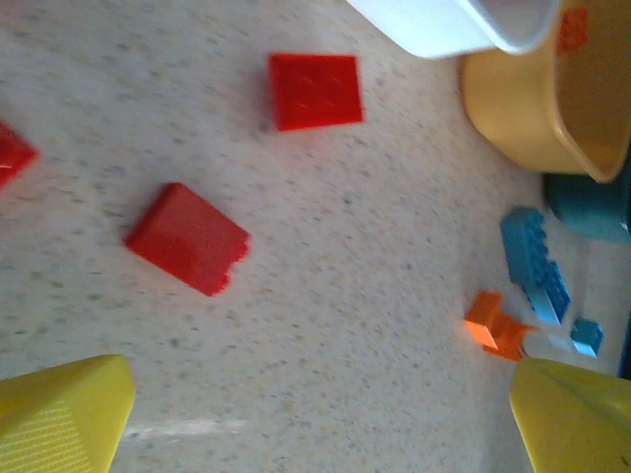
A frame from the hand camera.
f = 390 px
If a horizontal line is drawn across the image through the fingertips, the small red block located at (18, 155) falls above it.
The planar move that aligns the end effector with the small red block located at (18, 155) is 8.8 cm left and 4.4 cm up.
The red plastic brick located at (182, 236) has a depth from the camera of 14.8 cm.
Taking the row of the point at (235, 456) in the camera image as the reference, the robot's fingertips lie above it.
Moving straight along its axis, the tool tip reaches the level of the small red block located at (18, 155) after 3.9 cm.
